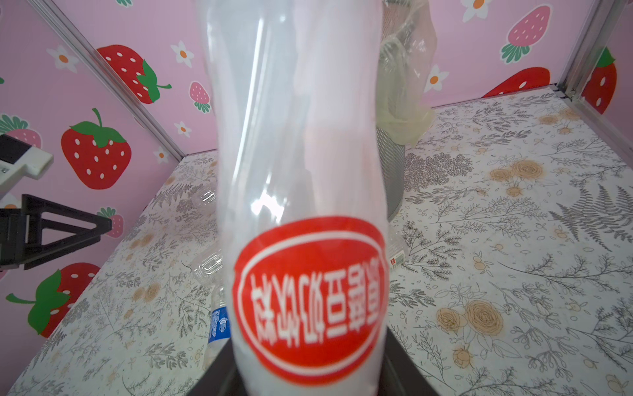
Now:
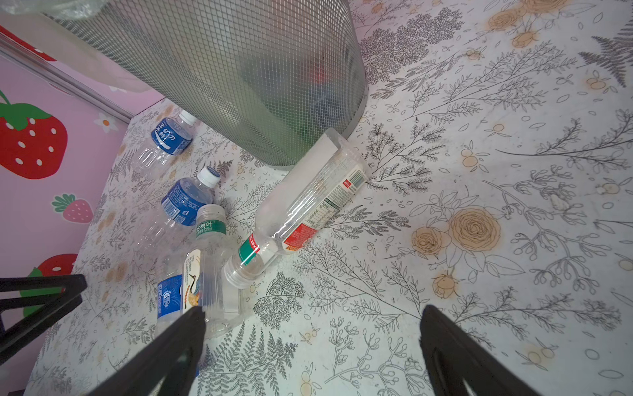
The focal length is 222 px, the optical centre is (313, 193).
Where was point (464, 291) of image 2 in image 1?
[477, 365]
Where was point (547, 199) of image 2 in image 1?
[534, 305]
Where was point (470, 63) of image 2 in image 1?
[478, 197]
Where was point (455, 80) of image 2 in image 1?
[468, 205]
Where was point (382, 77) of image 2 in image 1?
[414, 187]
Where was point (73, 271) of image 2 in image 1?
[93, 282]
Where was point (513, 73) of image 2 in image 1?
[508, 211]
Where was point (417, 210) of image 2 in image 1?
[441, 294]
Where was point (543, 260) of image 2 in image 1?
[534, 350]
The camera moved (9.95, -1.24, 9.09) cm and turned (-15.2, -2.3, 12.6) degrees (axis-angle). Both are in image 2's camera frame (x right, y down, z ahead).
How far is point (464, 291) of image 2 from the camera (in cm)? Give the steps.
Match in image 1: (477, 365)
Lens distortion: small, but non-square pixels can throw off triangulation
Depth by eye ≈ 19.3 cm
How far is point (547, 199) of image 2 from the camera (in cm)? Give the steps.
Match in image 1: (534, 305)
Lens distortion: small
Corrected for the turn = (534, 305) rotated by (15.2, 2.3, -12.6) degrees = (550, 193)
Parallax in y = 193 − 199 = -6 px, too small to triangulate
Depth by eye ≈ 19.0 cm
